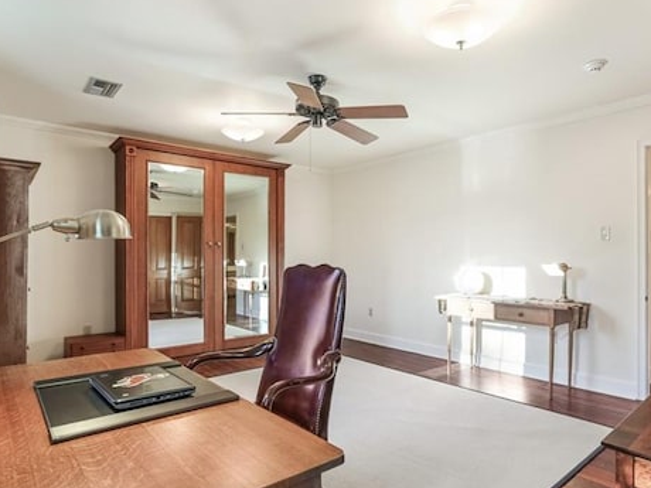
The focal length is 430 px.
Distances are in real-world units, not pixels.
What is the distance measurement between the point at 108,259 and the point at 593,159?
4.92 metres

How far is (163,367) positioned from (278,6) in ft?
5.98

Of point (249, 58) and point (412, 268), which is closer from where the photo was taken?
point (249, 58)

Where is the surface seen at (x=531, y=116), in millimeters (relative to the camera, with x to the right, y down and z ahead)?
(1914, -1174, 3848)

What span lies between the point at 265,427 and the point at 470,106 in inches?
131

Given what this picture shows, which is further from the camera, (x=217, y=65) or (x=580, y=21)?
(x=217, y=65)

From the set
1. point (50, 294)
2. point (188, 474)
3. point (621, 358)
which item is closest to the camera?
point (188, 474)

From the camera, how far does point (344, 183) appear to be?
6.31m

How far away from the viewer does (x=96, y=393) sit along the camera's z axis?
141 cm

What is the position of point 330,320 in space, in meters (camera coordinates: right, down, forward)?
(0.03, 0.35, 1.92)

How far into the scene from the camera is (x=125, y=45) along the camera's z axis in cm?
274

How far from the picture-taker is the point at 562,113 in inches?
147

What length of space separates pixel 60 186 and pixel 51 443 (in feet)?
13.7

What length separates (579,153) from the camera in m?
3.71

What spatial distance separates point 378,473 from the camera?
222 centimetres

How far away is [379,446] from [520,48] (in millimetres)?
2568

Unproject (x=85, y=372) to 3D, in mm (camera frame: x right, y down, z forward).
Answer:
(-915, 499, 1692)

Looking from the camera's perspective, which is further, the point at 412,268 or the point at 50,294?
the point at 412,268

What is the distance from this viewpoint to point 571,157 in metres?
3.77

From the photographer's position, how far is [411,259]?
208 inches

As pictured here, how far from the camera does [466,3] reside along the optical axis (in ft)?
6.86

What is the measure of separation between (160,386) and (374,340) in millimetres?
4599

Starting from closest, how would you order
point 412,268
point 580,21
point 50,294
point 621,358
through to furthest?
point 580,21 < point 621,358 < point 50,294 < point 412,268
